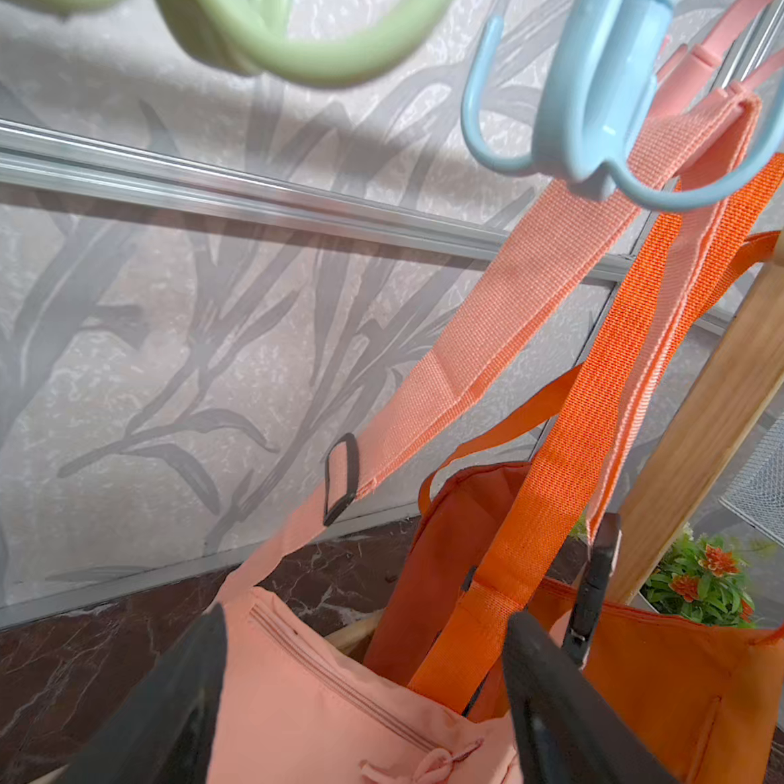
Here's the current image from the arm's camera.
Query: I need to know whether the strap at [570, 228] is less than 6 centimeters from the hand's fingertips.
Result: No
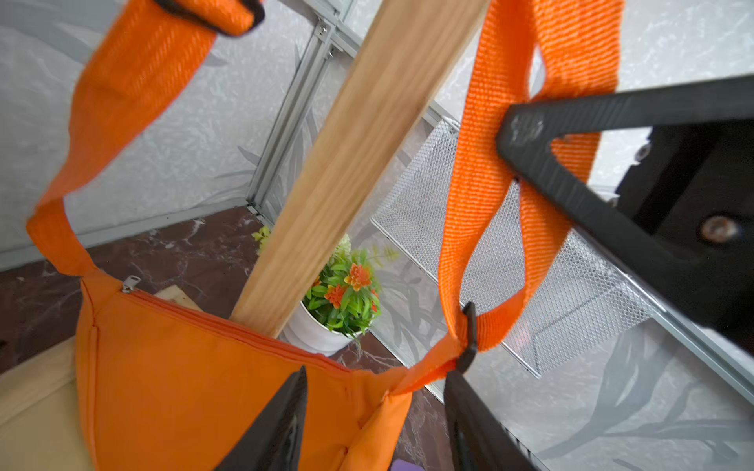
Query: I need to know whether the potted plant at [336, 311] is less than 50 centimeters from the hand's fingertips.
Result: Yes
